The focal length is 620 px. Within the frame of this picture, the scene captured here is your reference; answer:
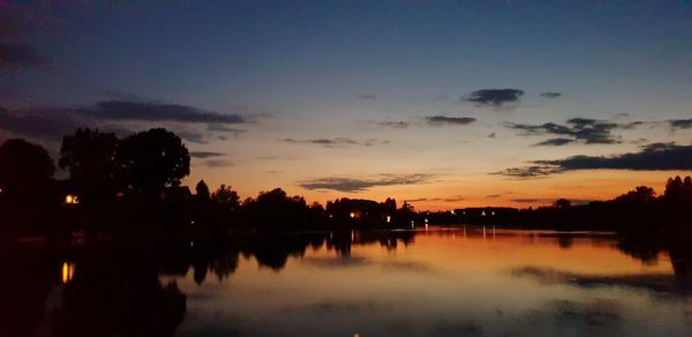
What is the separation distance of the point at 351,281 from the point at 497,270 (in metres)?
11.2

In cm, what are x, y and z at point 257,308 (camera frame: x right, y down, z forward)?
(-337, 536, 2370)

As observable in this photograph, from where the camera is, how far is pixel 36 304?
76.6ft

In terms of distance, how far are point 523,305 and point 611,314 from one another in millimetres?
3448

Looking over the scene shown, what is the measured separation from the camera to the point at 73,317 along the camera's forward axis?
2064cm

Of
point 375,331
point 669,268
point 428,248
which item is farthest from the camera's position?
point 428,248

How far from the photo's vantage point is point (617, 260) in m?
47.6

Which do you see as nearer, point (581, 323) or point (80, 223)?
point (581, 323)

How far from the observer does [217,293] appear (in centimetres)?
2770

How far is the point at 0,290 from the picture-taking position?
26953 mm

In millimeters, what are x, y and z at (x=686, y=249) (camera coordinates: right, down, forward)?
(32409, 7732, 58969)

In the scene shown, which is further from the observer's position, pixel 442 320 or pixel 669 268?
pixel 669 268

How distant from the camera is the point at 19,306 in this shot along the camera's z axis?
22734 mm

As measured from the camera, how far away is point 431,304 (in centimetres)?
2494

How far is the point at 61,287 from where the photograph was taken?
27.8 metres

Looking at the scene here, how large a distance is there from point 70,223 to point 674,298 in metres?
56.8

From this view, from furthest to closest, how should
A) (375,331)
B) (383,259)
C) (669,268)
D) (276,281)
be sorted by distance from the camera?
(383,259), (669,268), (276,281), (375,331)

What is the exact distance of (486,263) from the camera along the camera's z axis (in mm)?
45500

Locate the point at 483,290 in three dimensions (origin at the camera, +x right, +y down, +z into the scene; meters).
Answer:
(6.57, 5.80, 29.56)

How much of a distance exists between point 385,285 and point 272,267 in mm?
12907

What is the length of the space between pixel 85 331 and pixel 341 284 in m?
15.4

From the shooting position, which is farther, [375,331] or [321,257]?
[321,257]

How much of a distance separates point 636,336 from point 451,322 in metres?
5.61
